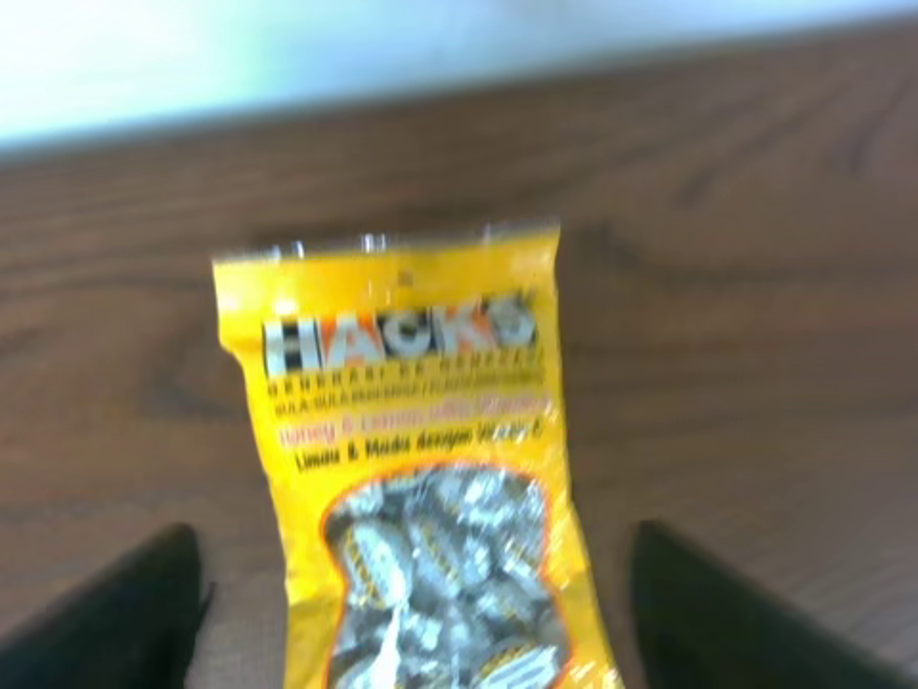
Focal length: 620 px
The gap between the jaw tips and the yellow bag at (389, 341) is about 108 millimetres.
